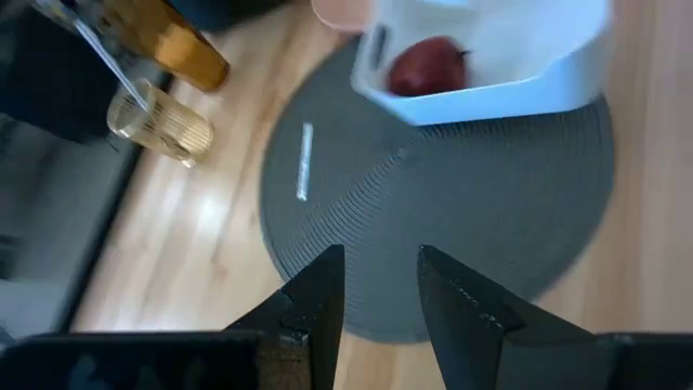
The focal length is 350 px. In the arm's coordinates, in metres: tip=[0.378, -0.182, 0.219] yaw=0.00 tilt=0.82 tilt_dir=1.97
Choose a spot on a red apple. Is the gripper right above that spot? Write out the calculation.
Red apple: pixel (427, 72)
Where the gripper would land: (464, 311)
Gap right in the picture ≈ 0.000 m
Gap up in the picture ≈ 0.204 m
Picture right, in the arm's axes = (cos(yaw), sin(yaw)) = (cos(0.00), sin(0.00)) = (1.000, 0.000)
Picture up, in the arm's axes = (-sin(yaw), cos(yaw)) = (0.000, 1.000)
Move = gap right × picture right + gap up × picture up = 0.000 × (1.000, 0.000) + 0.204 × (0.000, 1.000) = (0.000, 0.204) m
Target = tip + move = (0.378, -0.182) + (0.000, 0.204) = (0.378, 0.022) m
Distance to move = √(0.000² + 0.204²) = 0.204 m
Lined up (within 0.02 m)? 0.204 ≥ 0.02, so no
